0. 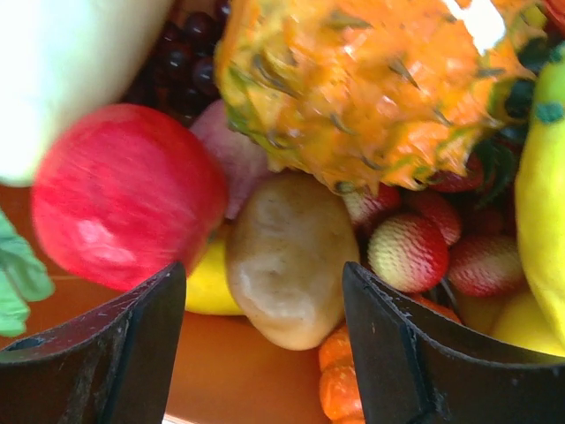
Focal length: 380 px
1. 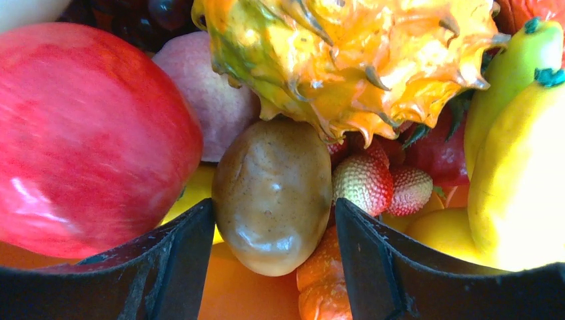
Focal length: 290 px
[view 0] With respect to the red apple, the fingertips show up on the right side of the frame.
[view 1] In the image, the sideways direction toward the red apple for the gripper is left.
